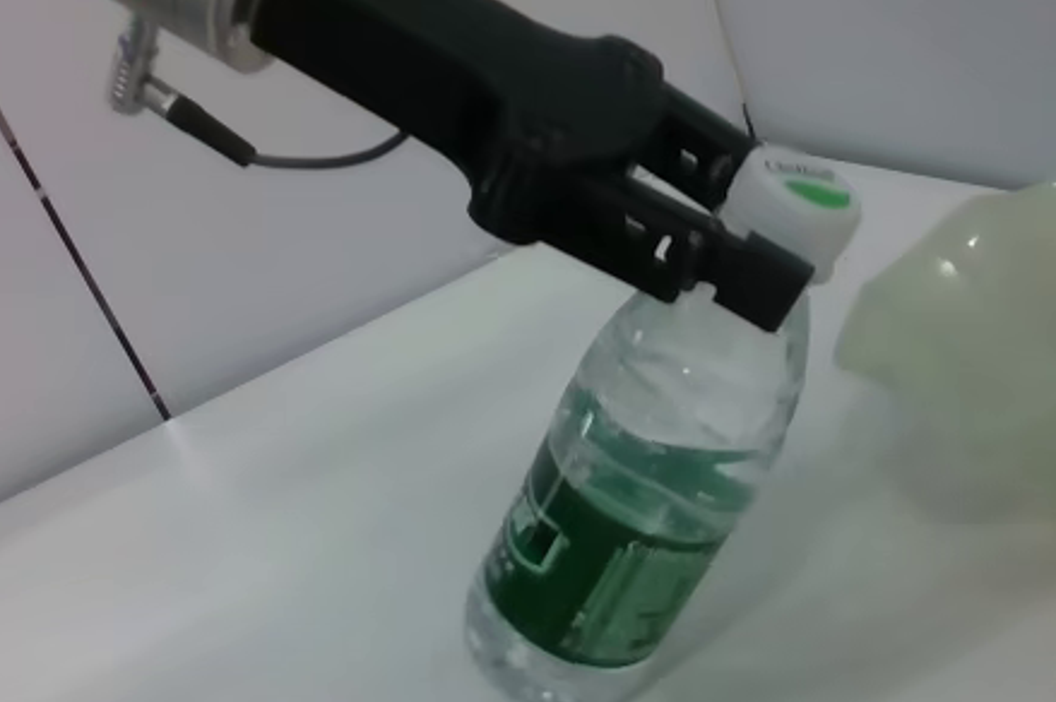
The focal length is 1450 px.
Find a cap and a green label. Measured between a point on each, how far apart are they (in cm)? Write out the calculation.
Cap: pixel (792, 200), depth ≈ 35.4 cm
Green label: pixel (592, 592), depth ≈ 40.1 cm
Difference in the image plane ≈ 10.9 cm
Depth difference = 40.1 − 35.4 = 4.7 cm
Total distance = √(difference in the image plane² + depth difference²) = √(10.9² + 4.7²) = 11.9 cm
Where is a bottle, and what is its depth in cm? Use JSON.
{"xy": [662, 443], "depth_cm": 37.4}
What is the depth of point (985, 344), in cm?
52.9
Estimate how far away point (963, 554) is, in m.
0.461
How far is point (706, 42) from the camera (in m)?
0.883
